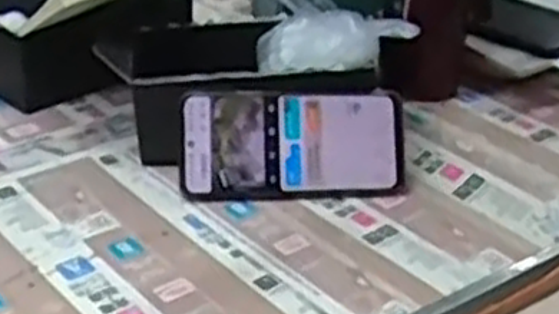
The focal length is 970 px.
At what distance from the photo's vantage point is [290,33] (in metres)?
0.732

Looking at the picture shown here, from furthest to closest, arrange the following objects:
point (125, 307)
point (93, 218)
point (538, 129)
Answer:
point (538, 129), point (93, 218), point (125, 307)

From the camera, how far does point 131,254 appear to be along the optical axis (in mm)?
640

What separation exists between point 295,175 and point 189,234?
0.286 ft

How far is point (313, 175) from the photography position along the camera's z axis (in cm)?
70.5

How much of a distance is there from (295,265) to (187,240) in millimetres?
76

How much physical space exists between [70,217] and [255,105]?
0.146m

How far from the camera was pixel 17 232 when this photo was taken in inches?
25.84

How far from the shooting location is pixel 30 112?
2.604ft

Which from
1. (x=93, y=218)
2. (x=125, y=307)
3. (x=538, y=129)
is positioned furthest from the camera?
(x=538, y=129)

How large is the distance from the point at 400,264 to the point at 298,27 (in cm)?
20.1

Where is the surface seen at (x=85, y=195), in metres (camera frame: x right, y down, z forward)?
(-0.134, 0.026, 0.693)

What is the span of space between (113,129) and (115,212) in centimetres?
11.6

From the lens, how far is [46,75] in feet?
2.627

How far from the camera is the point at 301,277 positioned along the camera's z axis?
62.7 cm

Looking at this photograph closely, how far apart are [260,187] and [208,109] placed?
0.066 metres

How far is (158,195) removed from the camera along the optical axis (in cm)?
69.7

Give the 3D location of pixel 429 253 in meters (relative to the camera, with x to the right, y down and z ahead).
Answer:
(0.100, 0.064, 0.650)

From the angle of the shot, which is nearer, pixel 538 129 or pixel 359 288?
pixel 359 288

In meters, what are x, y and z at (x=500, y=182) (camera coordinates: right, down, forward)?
(0.161, 0.019, 0.700)

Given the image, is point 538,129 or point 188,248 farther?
point 538,129

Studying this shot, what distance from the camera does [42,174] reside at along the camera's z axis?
0.715 meters

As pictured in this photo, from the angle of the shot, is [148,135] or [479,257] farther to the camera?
[148,135]
